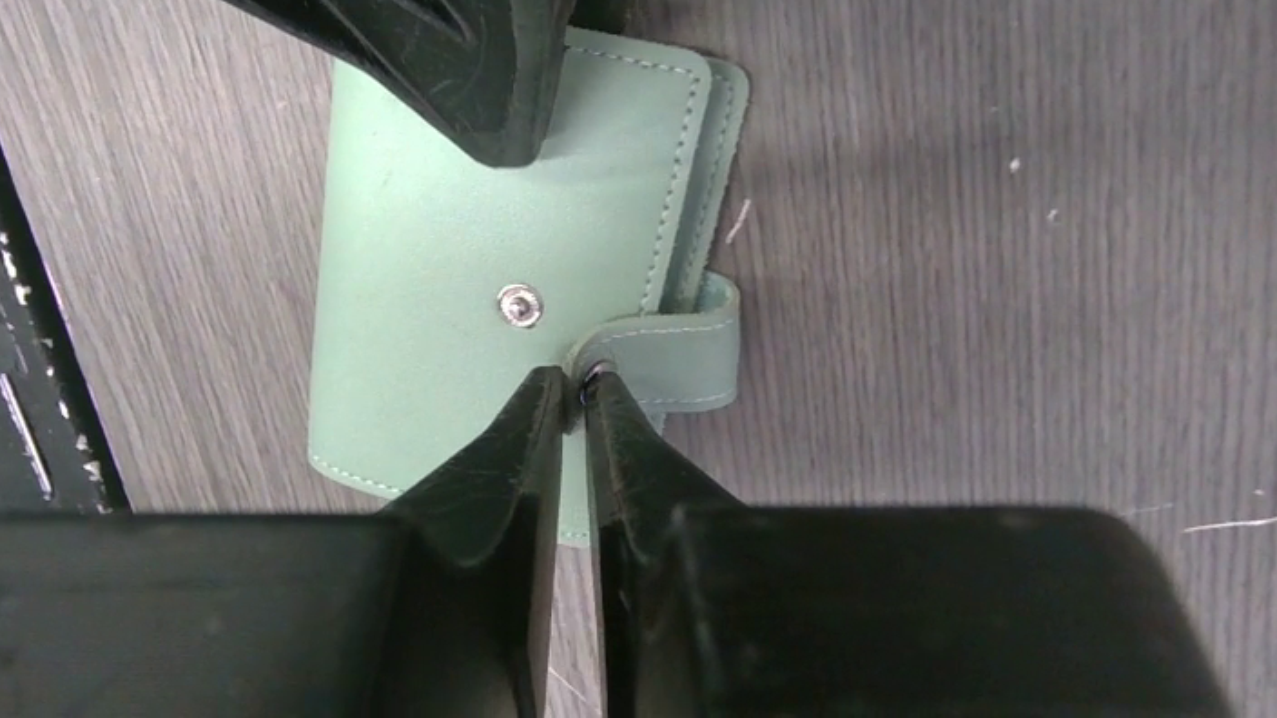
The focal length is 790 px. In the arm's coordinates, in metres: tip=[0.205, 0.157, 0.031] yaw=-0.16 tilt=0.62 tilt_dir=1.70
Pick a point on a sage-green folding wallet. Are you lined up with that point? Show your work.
Sage-green folding wallet: pixel (501, 272)
Spot straight below the gripper: (570, 385)
Error right in the picture ≈ -0.015 m
Error up in the picture ≈ 0.021 m
Picture right, in the arm's axes = (cos(yaw), sin(yaw)) = (cos(-0.16), sin(-0.16)) = (0.987, -0.159)
Picture up, in the arm's axes = (-sin(yaw), cos(yaw)) = (0.159, 0.987)
Move = error right × picture right + error up × picture up = -0.015 × (0.987, -0.159) + 0.021 × (0.159, 0.987) = (-0.011, 0.023) m
Goal = tip + move = (0.205, 0.157) + (-0.011, 0.023) = (0.194, 0.180) m
Distance to move = √((-0.011)² + 0.023²) = 0.025 m
Lined up (within 0.02 m)? 0.025 ≥ 0.02, so no
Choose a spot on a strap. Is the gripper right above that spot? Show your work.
Strap: pixel (672, 354)
Spot straight below the gripper: (570, 385)
Error right in the picture ≈ 0.019 m
Error up in the picture ≈ 0.007 m
Picture right, in the arm's axes = (cos(yaw), sin(yaw)) = (cos(-0.16), sin(-0.16)) = (0.987, -0.159)
Picture up, in the arm's axes = (-sin(yaw), cos(yaw)) = (0.159, 0.987)
Move = error right × picture right + error up × picture up = 0.019 × (0.987, -0.159) + 0.007 × (0.159, 0.987) = (0.020, 0.004) m
Goal = tip + move = (0.205, 0.157) + (0.020, 0.004) = (0.225, 0.161) m
Distance to move = √(0.020² + 0.004²) = 0.02040 m
Lined up (within 0.02 m)? 0.02040 ≥ 0.02, so no
